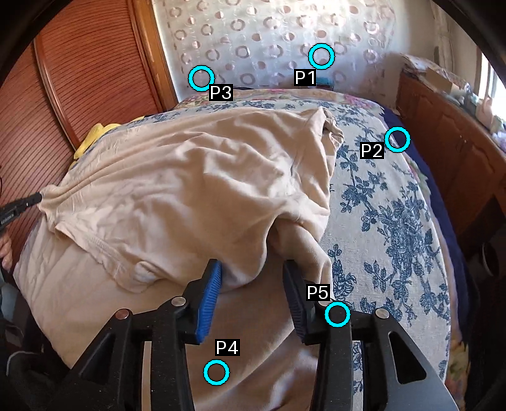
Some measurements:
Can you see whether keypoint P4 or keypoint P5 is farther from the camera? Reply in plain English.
The more distant is keypoint P4.
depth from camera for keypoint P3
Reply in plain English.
Around 167.8 cm.
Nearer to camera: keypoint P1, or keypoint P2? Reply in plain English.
Keypoint P2 is nearer.
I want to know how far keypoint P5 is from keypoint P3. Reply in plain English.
Roughly 230.2 cm in a straight line.
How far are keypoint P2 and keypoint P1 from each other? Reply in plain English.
~124.3 cm
